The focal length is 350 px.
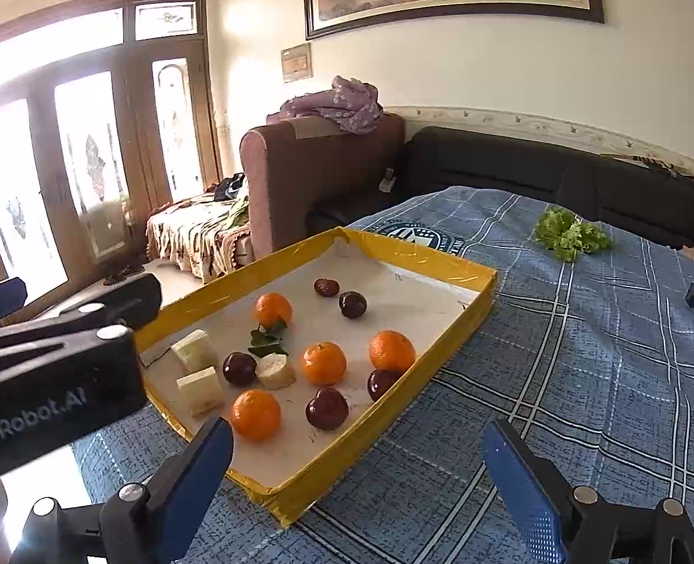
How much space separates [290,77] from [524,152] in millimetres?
1841

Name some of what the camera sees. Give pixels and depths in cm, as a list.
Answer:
- shallow yellow-rimmed tray (475,307): 29.5 cm
- blue plaid cloth (560,386): 24.3 cm

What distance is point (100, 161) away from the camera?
2.271 metres

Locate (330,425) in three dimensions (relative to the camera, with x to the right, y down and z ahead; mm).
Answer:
(-11, 95, 216)

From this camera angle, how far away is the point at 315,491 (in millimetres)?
168

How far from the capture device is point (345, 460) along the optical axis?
0.184m

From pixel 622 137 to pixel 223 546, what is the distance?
6.251 ft

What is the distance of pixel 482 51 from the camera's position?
144.8cm

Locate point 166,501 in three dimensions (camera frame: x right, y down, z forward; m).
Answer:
(-0.042, 0.048, 0.059)

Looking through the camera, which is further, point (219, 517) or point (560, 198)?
point (560, 198)

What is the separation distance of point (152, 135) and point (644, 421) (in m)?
3.434

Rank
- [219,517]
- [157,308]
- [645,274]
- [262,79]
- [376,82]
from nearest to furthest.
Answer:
1. [157,308]
2. [219,517]
3. [645,274]
4. [376,82]
5. [262,79]

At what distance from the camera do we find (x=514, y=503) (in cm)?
7.2

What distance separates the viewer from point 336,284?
0.381 metres

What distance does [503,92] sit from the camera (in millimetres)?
1483

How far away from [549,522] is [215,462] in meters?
0.091

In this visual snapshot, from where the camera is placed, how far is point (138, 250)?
8.984 ft

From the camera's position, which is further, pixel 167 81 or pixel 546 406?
pixel 167 81
